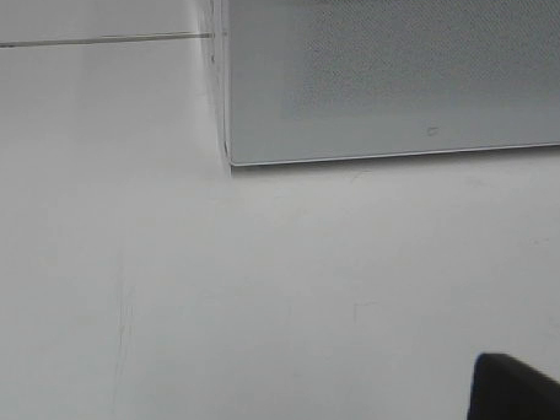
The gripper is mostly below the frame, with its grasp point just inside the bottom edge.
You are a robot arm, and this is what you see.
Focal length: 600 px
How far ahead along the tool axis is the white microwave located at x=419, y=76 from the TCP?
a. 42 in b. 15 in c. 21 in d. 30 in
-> b
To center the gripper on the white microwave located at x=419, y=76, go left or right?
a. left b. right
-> b
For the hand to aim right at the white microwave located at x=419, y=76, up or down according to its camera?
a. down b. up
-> b
